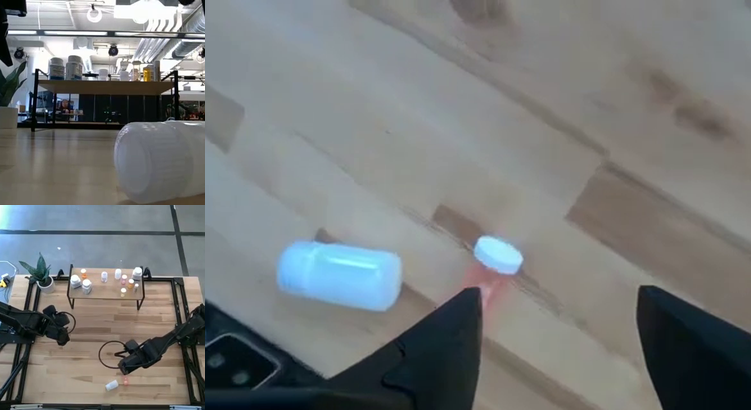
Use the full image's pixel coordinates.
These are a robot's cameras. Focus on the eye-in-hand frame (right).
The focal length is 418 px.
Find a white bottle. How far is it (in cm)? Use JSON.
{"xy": [339, 278], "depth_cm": 22.6}
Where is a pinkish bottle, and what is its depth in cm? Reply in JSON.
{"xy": [492, 268], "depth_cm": 22.9}
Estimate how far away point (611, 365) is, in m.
0.25
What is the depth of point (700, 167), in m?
0.22
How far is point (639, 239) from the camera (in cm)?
22.9
